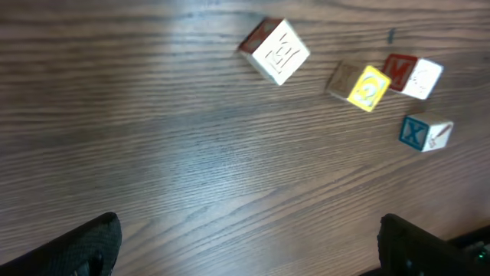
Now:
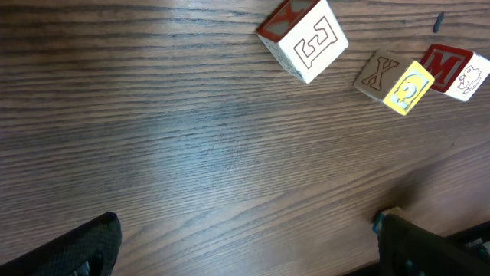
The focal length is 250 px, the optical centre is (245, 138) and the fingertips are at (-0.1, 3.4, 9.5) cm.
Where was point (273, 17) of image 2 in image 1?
[251, 37]
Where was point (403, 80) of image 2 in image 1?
[362, 82]
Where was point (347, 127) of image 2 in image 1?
[326, 127]
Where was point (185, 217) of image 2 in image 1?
[188, 211]
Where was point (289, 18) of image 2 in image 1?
[261, 36]
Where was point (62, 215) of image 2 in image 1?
[83, 206]
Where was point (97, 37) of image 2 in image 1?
[117, 58]
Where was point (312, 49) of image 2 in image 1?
[280, 58]
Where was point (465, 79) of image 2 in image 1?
[418, 79]
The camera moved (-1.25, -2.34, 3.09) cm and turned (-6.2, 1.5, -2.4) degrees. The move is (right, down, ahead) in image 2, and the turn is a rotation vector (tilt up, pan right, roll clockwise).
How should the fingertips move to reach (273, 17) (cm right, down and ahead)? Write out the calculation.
In image 1: (251, 37)
Lens distortion: small
With the camera's turn undone = (251, 37) rotated by (6.2, -1.5, 2.4) degrees = (250, 4)
Disparity in x = 250 − 273 = -23 px
Pixels from centre = 250 − 245 = 5 px
Depth = (focal length × move right − pixels from centre × move ahead) / disparity = (250 × (-1.25) − 5 × 3.09) / (-23) = (-312.5 − 15.45) / (-23) = -327.95 / (-23) = 14.3 cm
Right of the camera = (x − centre x) × depth / focal length = (273 − 245) × 14.3 / 250 = 1.6 cm
Down from the camera = (y − centre y) × depth / focal length = (17 − 138) × 14.3 / 250 = -6.9 cm
Offset = (right, down, depth) − fingertips = (1.6, -6.9, 14.3) − (-0.1, 3.4, 9.5) = (1.7, -10.3, 4.8) cm
If I closed now, would that point be between the fingertips? no
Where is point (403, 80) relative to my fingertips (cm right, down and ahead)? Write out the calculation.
In image 1: (362, 82)
Lens distortion: small
With the camera's turn undone = (362, 82) rotated by (6.2, -1.5, 2.4) degrees = (360, 59)
Disparity in x = 360 − 403 = -43 px
Pixels from centre = 360 − 245 = 115 px
Depth = (focal length × move right − pixels from centre × move ahead) / disparity = (250 × (-1.25) − 115 × 3.09) / (-43) = (-312.5 − 355.35) / (-43) = -667.85 / (-43) = 15.5 cm
Right of the camera = (x − centre x) × depth / focal length = (403 − 245) × 15.5 / 250 = 9.8 cm
Down from the camera = (y − centre y) × depth / focal length = (80 − 138) × 15.5 / 250 = -3.6 cm
Offset = (right, down, depth) − fingertips = (9.8, -3.6, 15.5) − (-0.1, 3.4, 9.5) = (9.9, -7.0, 6.0) cm
If I closed now, would that point be between the fingertips? no
